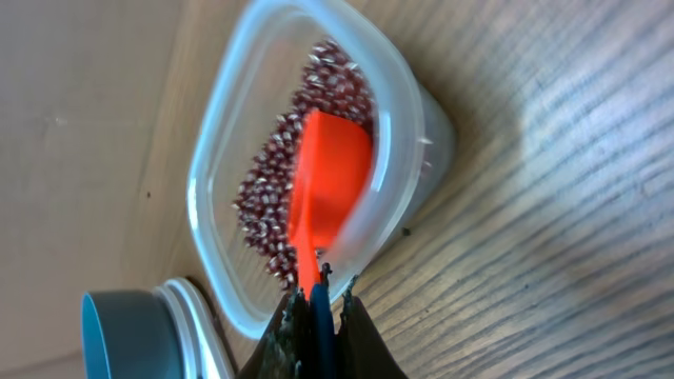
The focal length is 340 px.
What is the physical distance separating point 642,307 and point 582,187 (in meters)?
0.045

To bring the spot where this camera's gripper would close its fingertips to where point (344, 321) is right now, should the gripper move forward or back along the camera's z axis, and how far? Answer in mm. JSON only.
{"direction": "back", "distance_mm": 20}

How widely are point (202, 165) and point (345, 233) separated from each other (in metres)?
0.122

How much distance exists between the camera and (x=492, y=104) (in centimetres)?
15.1

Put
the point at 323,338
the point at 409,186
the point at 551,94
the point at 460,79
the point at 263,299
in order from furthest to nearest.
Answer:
the point at 263,299, the point at 460,79, the point at 551,94, the point at 409,186, the point at 323,338

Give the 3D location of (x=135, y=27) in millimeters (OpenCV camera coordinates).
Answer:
(-229, -184, 389)

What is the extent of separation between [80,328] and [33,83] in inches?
28.57

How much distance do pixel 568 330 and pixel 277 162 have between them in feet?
0.532

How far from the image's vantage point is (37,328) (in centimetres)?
75.8

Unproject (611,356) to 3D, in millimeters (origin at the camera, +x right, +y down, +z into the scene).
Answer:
(103, 63, 126)

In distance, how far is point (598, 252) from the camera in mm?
127

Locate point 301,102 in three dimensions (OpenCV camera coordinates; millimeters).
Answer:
(-18, -47, 189)

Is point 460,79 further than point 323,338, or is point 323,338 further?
point 460,79

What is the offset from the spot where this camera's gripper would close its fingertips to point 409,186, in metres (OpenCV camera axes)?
(0.024, -0.035, 0.013)

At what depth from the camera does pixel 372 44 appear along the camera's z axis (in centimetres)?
10.9

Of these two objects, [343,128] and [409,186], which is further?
[343,128]

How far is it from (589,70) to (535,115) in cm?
2.3

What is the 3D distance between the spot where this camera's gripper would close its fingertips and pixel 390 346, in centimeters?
12.7

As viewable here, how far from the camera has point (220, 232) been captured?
0.697ft

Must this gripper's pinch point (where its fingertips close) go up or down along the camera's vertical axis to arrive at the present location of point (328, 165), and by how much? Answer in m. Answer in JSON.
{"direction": "up", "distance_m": 0.043}

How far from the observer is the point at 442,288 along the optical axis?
175mm

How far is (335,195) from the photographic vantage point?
133 millimetres

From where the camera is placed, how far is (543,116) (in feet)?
0.450

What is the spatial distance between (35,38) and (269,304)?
388 millimetres

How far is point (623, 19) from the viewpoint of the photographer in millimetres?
118

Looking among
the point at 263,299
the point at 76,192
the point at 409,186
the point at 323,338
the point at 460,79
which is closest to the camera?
the point at 323,338
